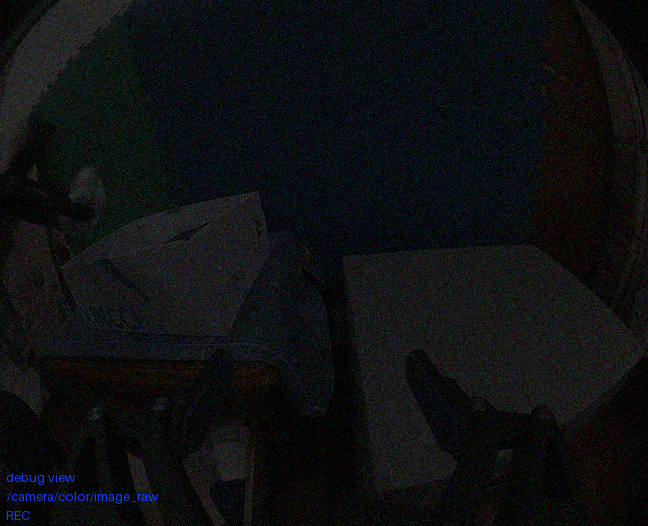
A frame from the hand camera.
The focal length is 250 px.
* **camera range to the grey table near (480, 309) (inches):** 11.7
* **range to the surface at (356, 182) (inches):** 21.2
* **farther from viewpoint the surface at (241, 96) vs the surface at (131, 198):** surface at (131, 198)
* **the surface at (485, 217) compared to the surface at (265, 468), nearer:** surface at (265, 468)
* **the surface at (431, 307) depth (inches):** 12.4
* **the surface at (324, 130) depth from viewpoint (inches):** 19.1
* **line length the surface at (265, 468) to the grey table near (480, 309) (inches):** 14.7
